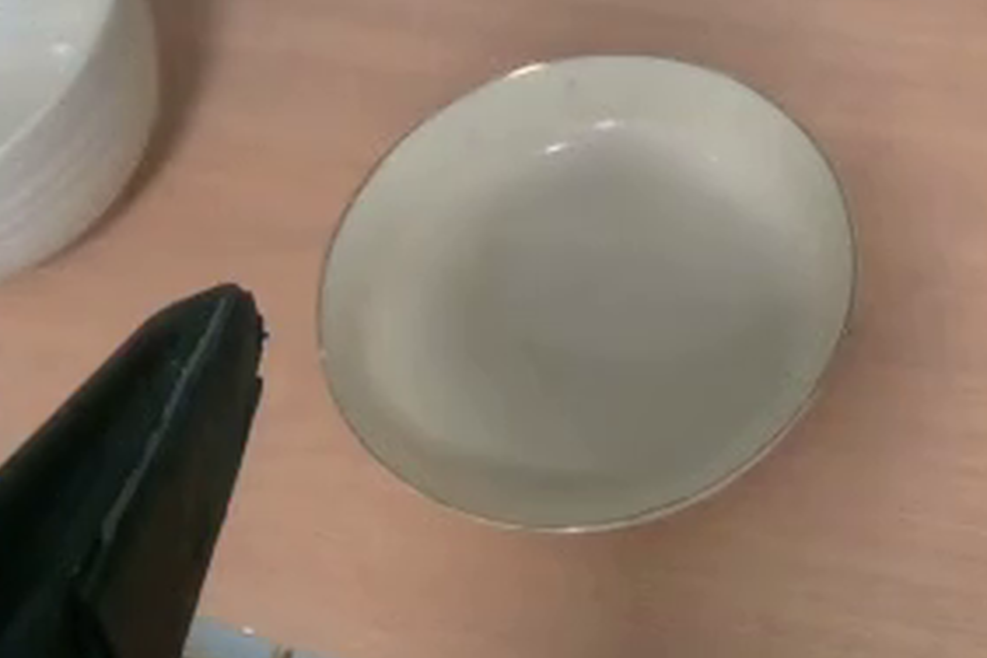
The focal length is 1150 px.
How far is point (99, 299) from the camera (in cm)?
34.7
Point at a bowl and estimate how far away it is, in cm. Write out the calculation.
Pixel: (586, 306)
Edges: (323, 294), (852, 294)
Apparent size = 852 - 323 = 529 px
Actual size ≈ 14.8 cm
Depth = focal length × actual size / apparent size = 1150 × 14.8 / 529 = 32.2 cm
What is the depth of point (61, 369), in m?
0.336
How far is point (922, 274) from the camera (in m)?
0.315
